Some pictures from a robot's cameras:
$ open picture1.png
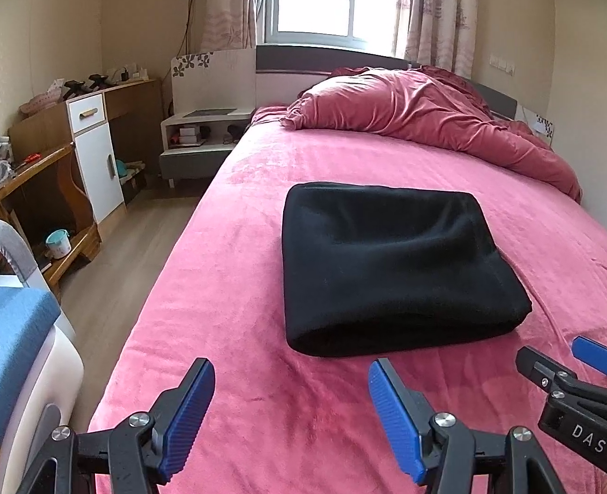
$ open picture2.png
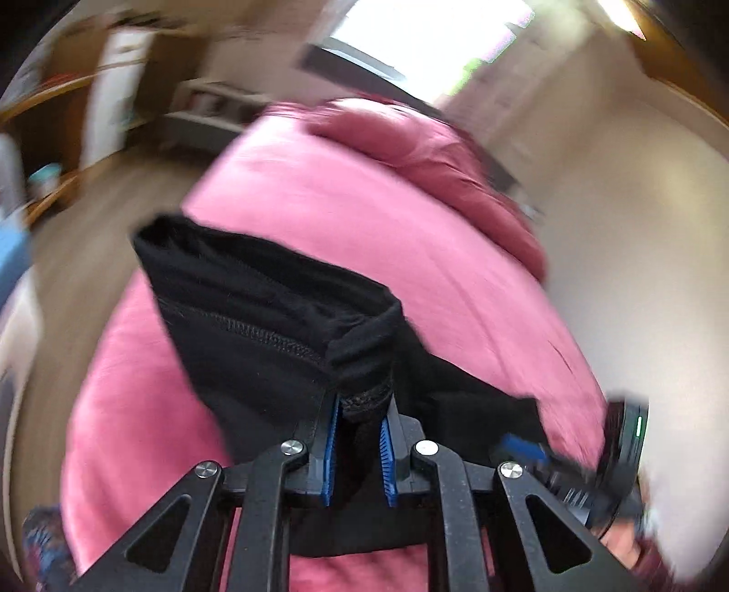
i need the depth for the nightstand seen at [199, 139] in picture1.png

1.519 m.

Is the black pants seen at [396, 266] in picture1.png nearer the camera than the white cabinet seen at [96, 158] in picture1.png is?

Yep.

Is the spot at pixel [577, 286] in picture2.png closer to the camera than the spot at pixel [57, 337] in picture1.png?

Nope.

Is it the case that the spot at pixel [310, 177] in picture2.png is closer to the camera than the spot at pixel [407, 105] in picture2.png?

Yep.

